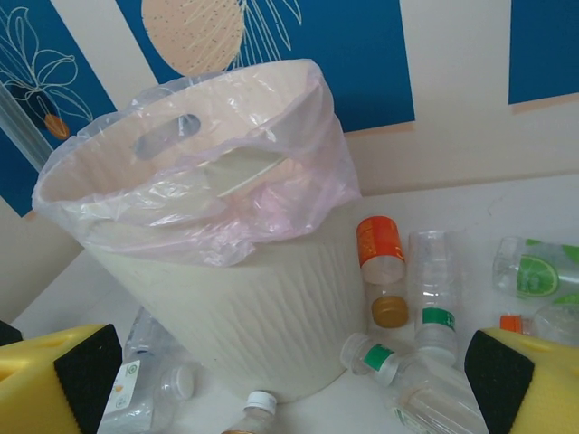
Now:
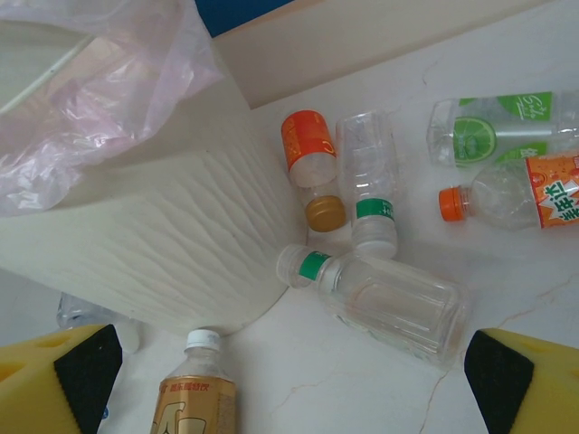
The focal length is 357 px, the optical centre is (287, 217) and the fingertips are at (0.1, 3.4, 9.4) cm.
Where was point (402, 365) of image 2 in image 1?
out of view
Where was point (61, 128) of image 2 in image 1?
[249, 213]
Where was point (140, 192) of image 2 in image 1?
[273, 265]
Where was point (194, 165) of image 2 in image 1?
[313, 252]
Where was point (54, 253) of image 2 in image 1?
[196, 297]
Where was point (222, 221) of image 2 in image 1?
[316, 301]
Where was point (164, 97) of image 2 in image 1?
[322, 205]
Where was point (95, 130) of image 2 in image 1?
[271, 219]
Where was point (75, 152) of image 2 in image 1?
[257, 233]
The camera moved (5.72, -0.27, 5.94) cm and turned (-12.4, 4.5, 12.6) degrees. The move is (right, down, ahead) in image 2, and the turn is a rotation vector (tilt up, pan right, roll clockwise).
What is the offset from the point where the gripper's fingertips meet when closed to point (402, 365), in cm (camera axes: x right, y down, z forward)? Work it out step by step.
Match in image 1: out of view, so can't triangulate
Depth ≈ 28.1 cm
Right of the camera ≈ 9.1 cm
Down from the camera ≈ 11.8 cm
From the fingertips = (right, down, depth) − fingertips = (9.1, 11.8, 28.1) − (0.1, 3.4, 9.4) = (9.0, 8.4, 18.7) cm
Would the fingertips close on that exact spot? no
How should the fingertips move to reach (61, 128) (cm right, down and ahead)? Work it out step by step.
Match in image 1: (249, 213)
Lens distortion: small
Corrected for the turn = (249, 213) rotated by (12.4, -4.5, -12.6) degrees = (211, 146)
Shift in x = 211 − 61 = 150 px
Pixels from centre = 211 − 287 = -76 px
Depth = (focal length × move right − pixels from centre × move ahead) / shift = (357 × 5.72 − (-76) × 5.94) / 150 = (2042.04 − (-451.44)) / 150 = 2493.48 / 150 = 16.6 cm
Right of the camera = (x − centre x) × depth / focal length = (61 − 287) × 16.6 / 357 = -10.5 cm
Down from the camera = (y − centre y) × depth / focal length = (128 − 217) × 16.6 / 357 = -4.1 cm
From the fingertips = (right, down, depth) − fingertips = (-10.5, -4.1, 16.6) − (0.1, 3.4, 9.4) = (-10.6, -7.5, 7.2) cm
Would the fingertips close on that exact spot? no
